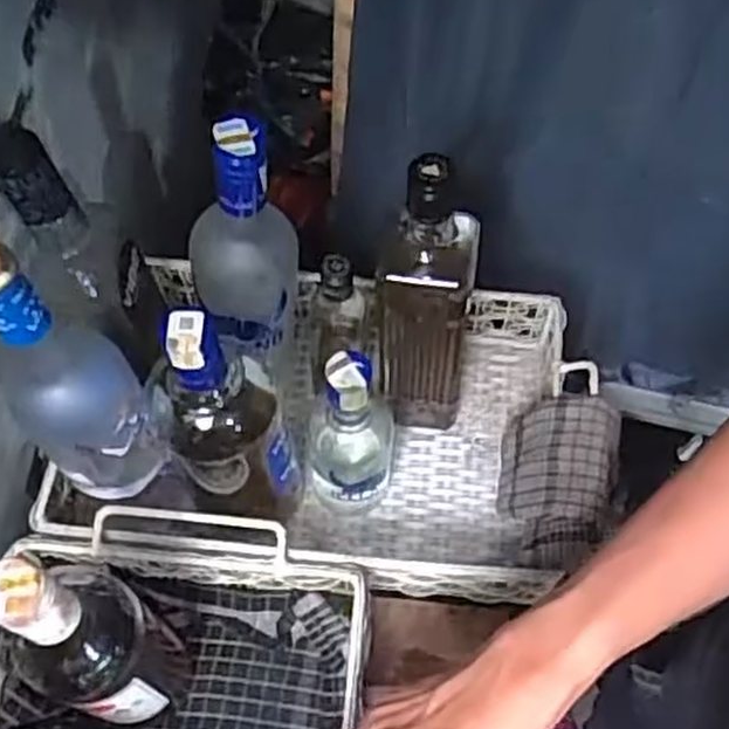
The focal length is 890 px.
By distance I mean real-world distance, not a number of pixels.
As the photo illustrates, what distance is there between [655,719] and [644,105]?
0.449 m

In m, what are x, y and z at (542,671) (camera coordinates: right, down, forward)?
(0.094, 0.162, 0.461)

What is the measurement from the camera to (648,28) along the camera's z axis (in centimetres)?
61.4

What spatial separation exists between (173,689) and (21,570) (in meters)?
0.279

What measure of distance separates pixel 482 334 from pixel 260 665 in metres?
0.336

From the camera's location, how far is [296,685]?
65.3cm

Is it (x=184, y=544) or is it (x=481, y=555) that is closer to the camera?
(x=184, y=544)

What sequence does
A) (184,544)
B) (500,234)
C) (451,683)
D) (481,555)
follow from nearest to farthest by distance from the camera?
(451,683), (184,544), (481,555), (500,234)

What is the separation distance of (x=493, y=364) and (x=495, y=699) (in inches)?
14.76

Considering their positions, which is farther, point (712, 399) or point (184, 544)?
point (712, 399)

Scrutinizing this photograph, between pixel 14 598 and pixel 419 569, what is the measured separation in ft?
0.969

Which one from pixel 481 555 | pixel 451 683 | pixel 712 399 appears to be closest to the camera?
pixel 451 683

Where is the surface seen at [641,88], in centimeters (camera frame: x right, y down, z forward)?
(20.8, -20.6, 65.9)

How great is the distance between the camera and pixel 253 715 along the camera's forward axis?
0.646 m

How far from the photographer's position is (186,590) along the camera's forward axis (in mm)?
666

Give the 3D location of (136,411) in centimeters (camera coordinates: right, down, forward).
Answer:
(-14.4, 3.0, 57.1)

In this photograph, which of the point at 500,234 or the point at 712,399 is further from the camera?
the point at 712,399

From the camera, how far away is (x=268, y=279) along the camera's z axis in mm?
591

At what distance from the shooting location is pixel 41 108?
0.654 metres

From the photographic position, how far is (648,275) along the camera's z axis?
80.5cm

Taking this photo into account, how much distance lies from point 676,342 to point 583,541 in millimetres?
327

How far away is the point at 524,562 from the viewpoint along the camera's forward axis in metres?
0.637

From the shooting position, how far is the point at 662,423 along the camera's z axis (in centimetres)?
92.1
